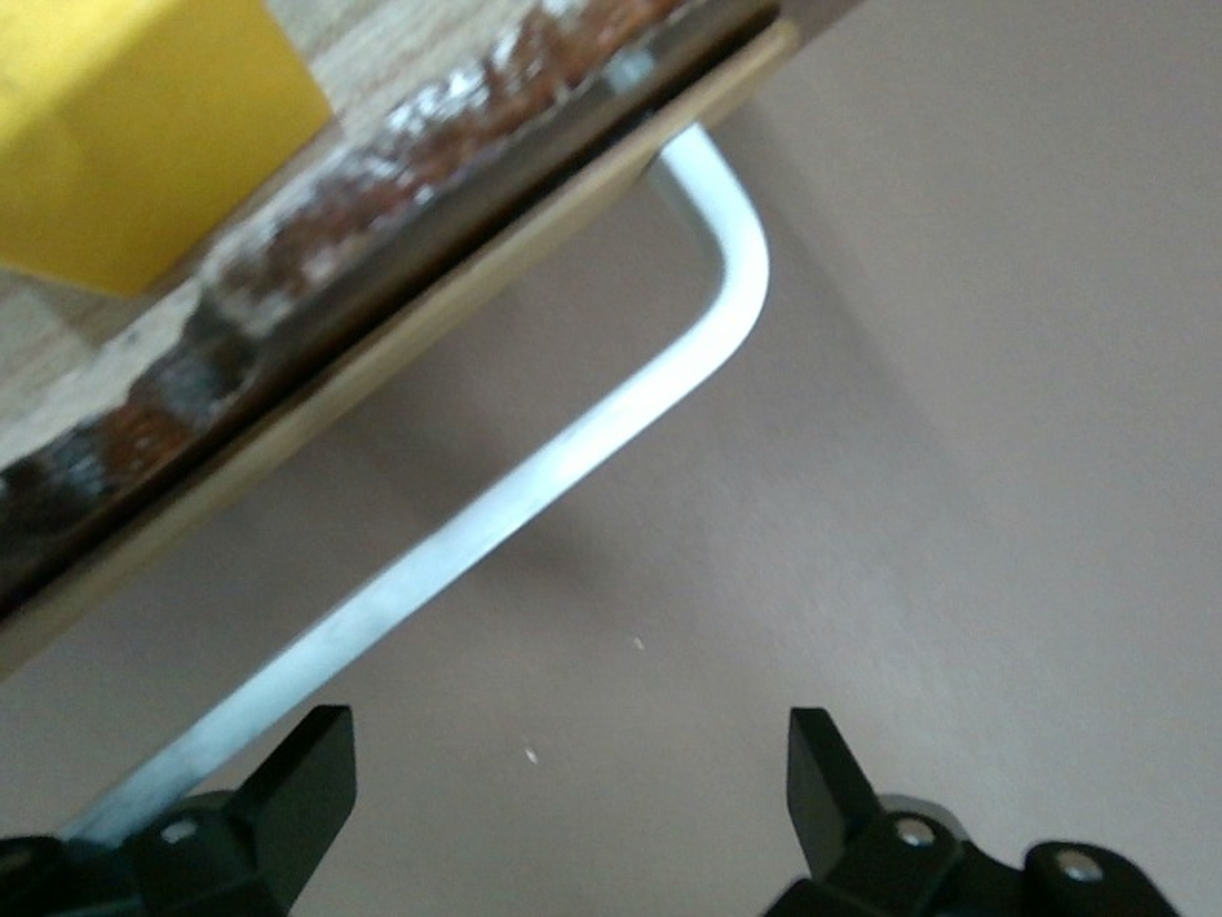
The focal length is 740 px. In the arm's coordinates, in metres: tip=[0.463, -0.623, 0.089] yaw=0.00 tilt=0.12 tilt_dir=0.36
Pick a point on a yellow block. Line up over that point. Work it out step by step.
Yellow block: pixel (149, 113)
Spot straight below the gripper: (558, 630)
Offset right in the image ≈ -0.090 m
Offset up in the image ≈ 0.142 m
Image right, in the arm's axes = (cos(yaw), sin(yaw)) = (cos(0.00), sin(0.00)) = (1.000, 0.000)
Image up, in the arm's axes = (-sin(yaw), cos(yaw)) = (0.000, 1.000)
Move = offset right · image right + offset up · image up = -0.090 · (1.000, 0.000) + 0.142 · (0.000, 1.000) = (-0.090, 0.142) m
New position = tip + move = (0.463, -0.623) + (-0.090, 0.142) = (0.373, -0.481) m
Length of the move = √((-0.090)² + 0.142²) = 0.168 m
Lined up before moving (within 0.02 m)? 0.168 ≥ 0.02, so no
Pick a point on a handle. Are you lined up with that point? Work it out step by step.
Handle: pixel (690, 172)
Spot straight below the gripper: (558, 630)
Offset right in the image ≈ 0.019 m
Offset up in the image ≈ 0.112 m
Image right, in the arm's axes = (cos(yaw), sin(yaw)) = (cos(0.00), sin(0.00)) = (1.000, 0.000)
Image up, in the arm's axes = (-sin(yaw), cos(yaw)) = (0.000, 1.000)
Move = offset right · image right + offset up · image up = 0.019 · (1.000, 0.000) + 0.112 · (0.000, 1.000) = (0.019, 0.112) m
New position = tip + move = (0.463, -0.623) + (0.019, 0.112) = (0.482, -0.511) m
Length of the move = √(0.019² + 0.112²) = 0.114 m
Lined up (within 0.02 m)? 0.114 ≥ 0.02, so no
